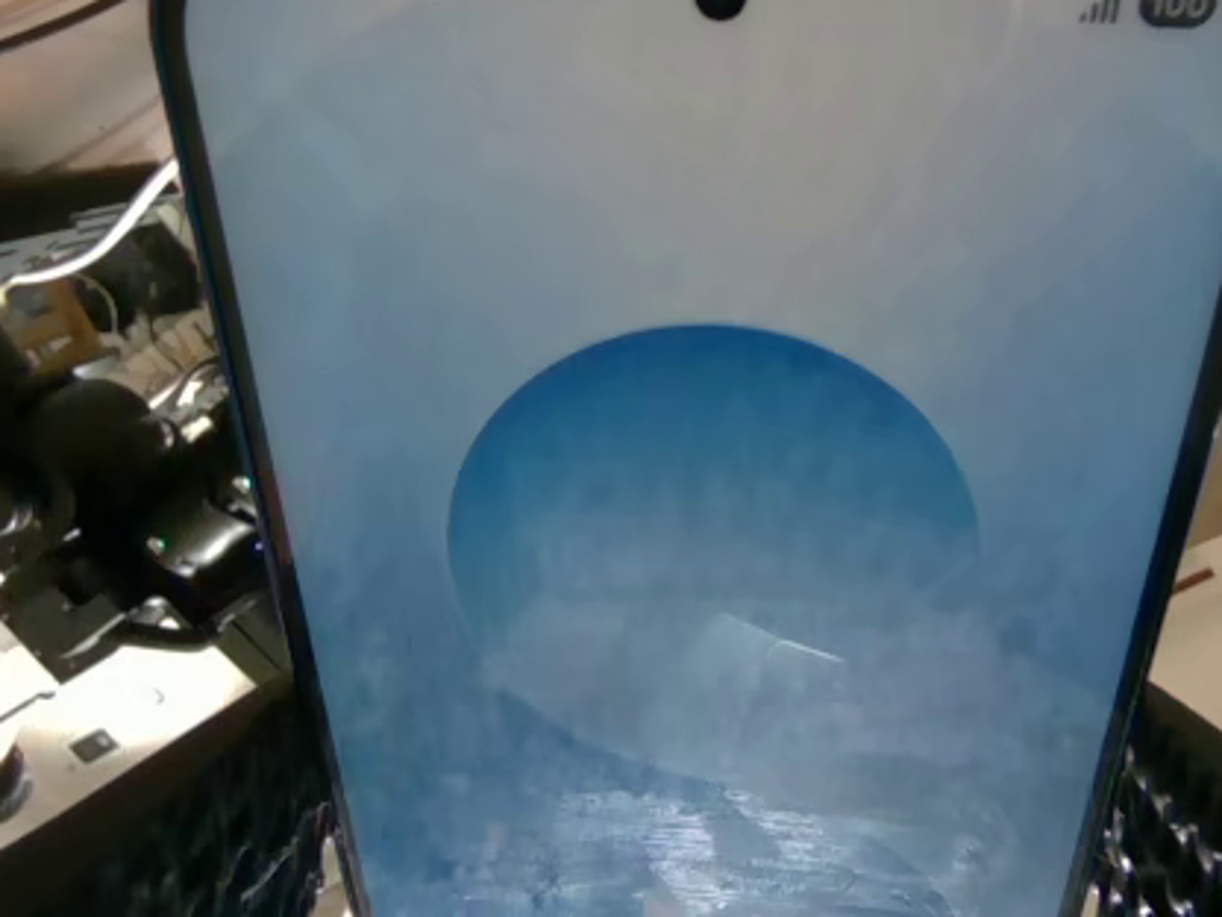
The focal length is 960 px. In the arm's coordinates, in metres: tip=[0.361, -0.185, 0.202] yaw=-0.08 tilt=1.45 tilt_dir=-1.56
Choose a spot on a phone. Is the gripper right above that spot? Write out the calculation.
Phone: at (732, 210)
Going straight down, the gripper lands at: (715, 726)
Error right in the image ≈ 0.030 m
Error up in the image ≈ 0.012 m
Image right, in the arm's axes = (cos(yaw), sin(yaw)) = (cos(-0.08), sin(-0.08)) = (0.997, -0.080)
Image up, in the arm's axes = (-sin(yaw), cos(yaw)) = (0.080, 0.997)
Move = error right × image right + error up × image up = 0.030 × (0.997, -0.080) + 0.012 × (0.080, 0.997) = (0.031, 0.010) m
Target = tip + move = (0.361, -0.185) + (0.031, 0.010) = (0.392, -0.175) m
Length of the move = √(0.031² + 0.010²) = 0.033 m
Lined up (within 0.02 m)? 0.033 ≥ 0.02, so no
